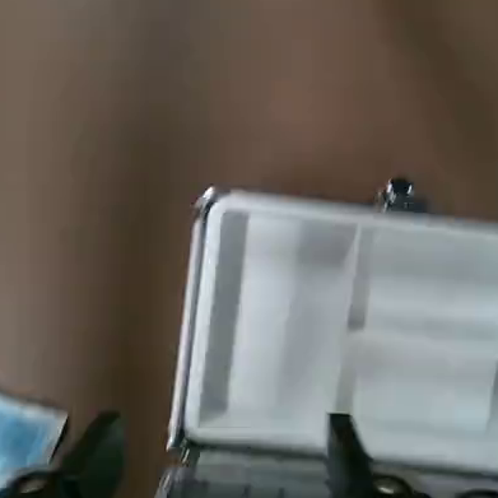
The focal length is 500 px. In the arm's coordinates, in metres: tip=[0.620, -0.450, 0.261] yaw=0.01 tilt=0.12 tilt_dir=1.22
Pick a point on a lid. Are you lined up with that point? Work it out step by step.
Lid: pixel (442, 330)
Spot straight below the gripper: (232, 357)
Gap right in the picture ≈ 0.124 m
Gap up in the picture ≈ 0.013 m
Picture right, in the arm's axes = (cos(yaw), sin(yaw)) = (cos(0.01), sin(0.01)) = (1.000, 0.010)
Picture up, in the arm's axes = (-sin(yaw), cos(yaw)) = (-0.010, 1.000)
Move = gap right · picture right + gap up · picture up = 0.124 · (1.000, 0.010) + 0.013 · (-0.010, 1.000) = (0.124, 0.014) m
New position = tip + move = (0.620, -0.450) + (0.124, 0.014) = (0.744, -0.436) m
Distance to move = √(0.124² + 0.014²) = 0.125 m
Lined up (within 0.02 m)? 0.125 ≥ 0.02, so no
